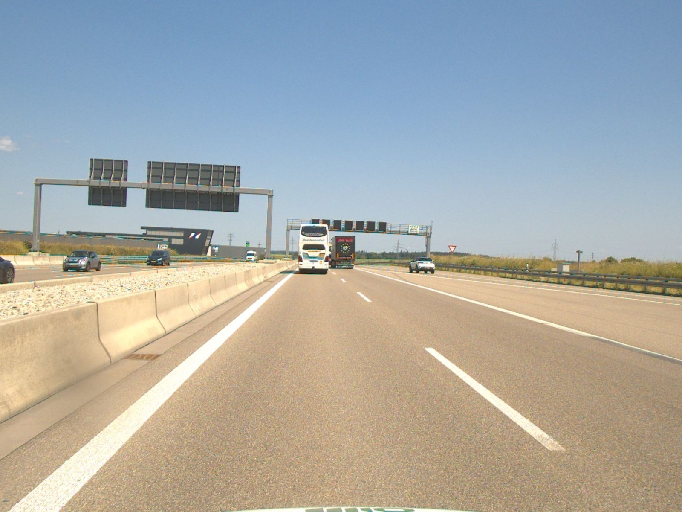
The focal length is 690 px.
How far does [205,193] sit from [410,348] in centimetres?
5529

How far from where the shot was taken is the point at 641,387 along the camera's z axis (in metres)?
8.60

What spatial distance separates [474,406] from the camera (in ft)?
23.9

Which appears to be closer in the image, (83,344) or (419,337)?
(83,344)

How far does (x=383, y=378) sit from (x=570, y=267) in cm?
5453

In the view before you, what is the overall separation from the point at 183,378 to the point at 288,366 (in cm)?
163

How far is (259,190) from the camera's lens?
64.5 meters

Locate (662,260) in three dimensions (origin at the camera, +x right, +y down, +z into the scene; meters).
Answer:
(20.91, 0.24, 45.32)

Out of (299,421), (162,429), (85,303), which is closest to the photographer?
(162,429)

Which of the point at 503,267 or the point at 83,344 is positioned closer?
the point at 83,344

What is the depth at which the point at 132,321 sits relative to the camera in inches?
431

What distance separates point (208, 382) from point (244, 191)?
57.2m

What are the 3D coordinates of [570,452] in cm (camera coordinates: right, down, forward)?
(188, 153, 570)

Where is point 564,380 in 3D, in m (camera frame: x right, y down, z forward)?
(2.89, 1.53, 8.99)

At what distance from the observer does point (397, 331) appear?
14.6 m

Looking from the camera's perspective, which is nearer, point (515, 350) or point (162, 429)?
point (162, 429)

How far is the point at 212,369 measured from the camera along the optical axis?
930 cm

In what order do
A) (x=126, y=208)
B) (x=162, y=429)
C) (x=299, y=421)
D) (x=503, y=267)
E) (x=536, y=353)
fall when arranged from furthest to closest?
(x=503, y=267) > (x=126, y=208) > (x=536, y=353) > (x=299, y=421) > (x=162, y=429)

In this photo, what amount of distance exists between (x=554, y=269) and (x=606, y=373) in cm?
5487

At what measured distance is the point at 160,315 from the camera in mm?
12964

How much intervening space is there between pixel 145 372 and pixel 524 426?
16.3 ft

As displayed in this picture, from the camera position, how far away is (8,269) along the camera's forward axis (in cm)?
2688

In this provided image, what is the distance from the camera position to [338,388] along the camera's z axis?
8.18 meters
